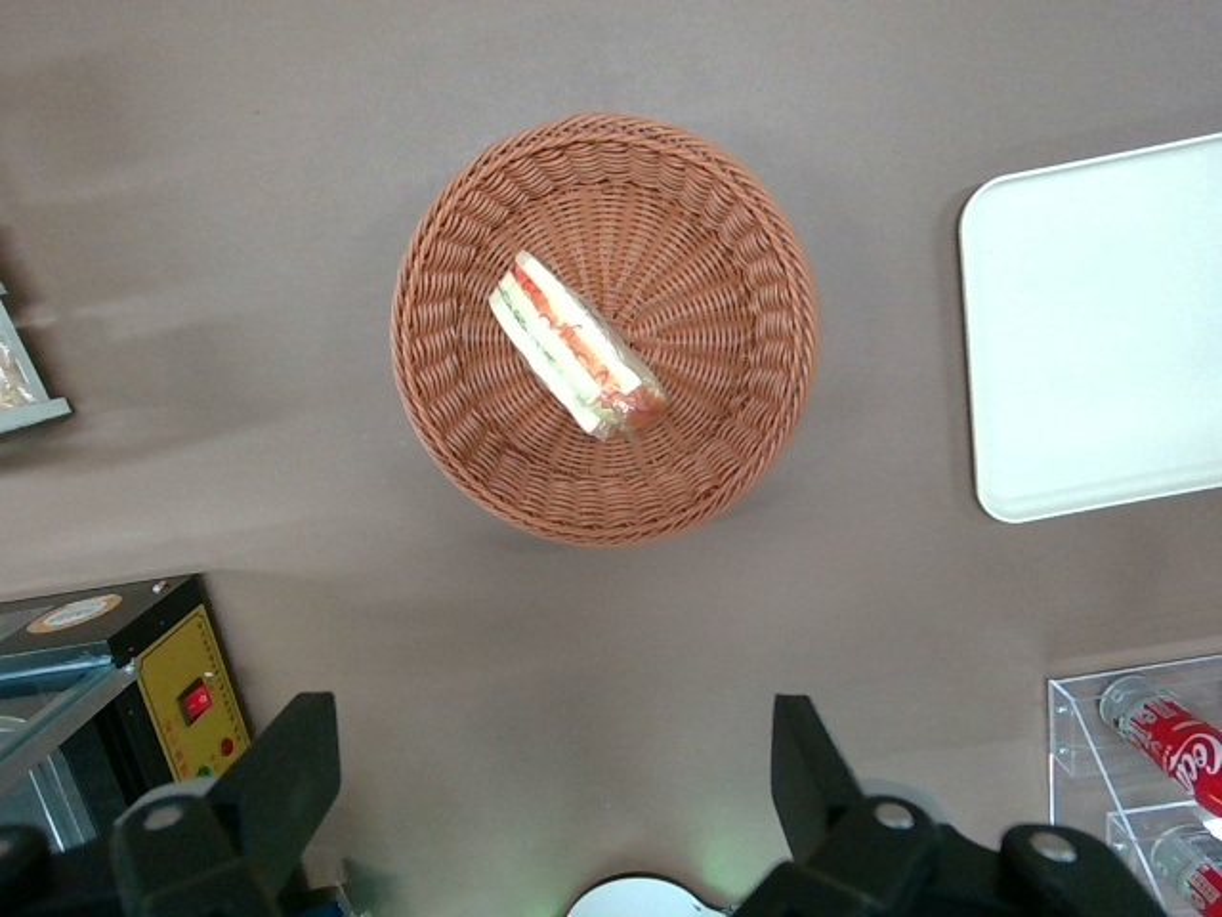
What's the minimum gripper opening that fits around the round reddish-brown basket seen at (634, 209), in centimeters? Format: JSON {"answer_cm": 29.0}
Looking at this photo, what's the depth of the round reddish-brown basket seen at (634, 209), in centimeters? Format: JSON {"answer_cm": 52.6}
